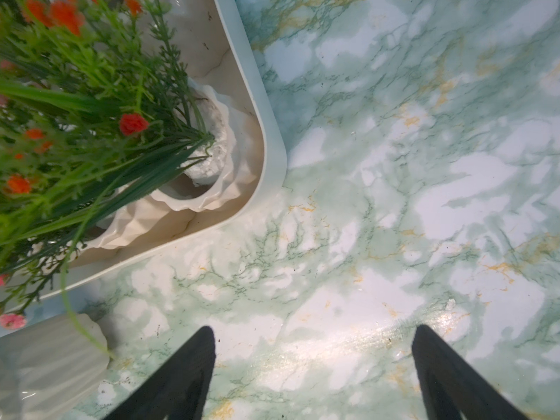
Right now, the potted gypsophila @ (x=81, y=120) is 13.1 centimetres from the gripper tips.
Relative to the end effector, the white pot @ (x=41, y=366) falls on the left.
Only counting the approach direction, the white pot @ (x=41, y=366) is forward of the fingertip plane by 5.8 centimetres.
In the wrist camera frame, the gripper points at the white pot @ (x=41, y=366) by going down.
